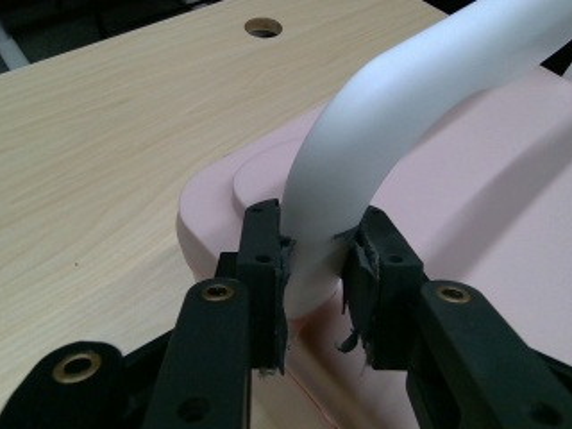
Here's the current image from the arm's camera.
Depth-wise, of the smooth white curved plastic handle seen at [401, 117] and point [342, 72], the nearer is the smooth white curved plastic handle seen at [401, 117].
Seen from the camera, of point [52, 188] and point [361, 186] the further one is point [52, 188].
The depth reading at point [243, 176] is 19 cm.
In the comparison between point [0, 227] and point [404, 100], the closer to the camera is point [404, 100].
